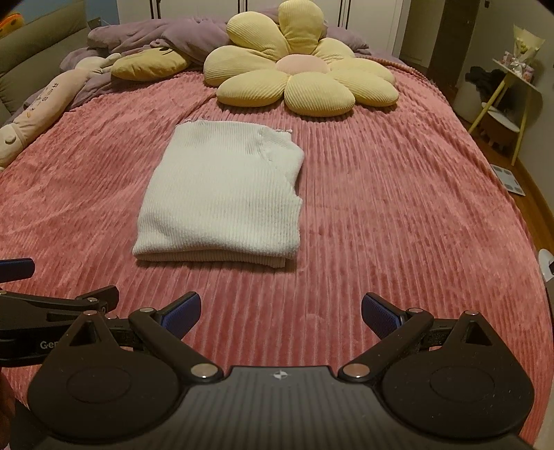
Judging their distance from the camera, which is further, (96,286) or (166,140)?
(166,140)

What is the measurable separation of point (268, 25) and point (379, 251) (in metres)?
0.688

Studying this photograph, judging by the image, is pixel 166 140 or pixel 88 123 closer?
pixel 166 140

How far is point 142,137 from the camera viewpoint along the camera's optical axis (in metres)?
0.465

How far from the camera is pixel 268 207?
289 millimetres

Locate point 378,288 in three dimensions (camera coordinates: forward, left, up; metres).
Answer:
(0.273, -0.111, -0.062)

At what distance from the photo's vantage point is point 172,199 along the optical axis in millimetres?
289

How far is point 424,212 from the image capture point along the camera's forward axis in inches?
13.31

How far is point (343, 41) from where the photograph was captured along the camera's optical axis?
0.852 metres

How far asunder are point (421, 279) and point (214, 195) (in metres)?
0.267

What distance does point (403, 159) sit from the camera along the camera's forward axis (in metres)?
0.410

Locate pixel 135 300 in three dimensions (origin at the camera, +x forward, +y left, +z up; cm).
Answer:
(25.5, 16.6, -7.7)

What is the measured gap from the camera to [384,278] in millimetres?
279

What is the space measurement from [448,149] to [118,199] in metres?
0.640

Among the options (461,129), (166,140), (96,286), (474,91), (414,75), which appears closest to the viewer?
(96,286)

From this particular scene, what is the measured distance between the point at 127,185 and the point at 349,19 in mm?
2043

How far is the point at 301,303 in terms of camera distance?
0.264 m

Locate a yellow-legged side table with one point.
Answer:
(524, 80)
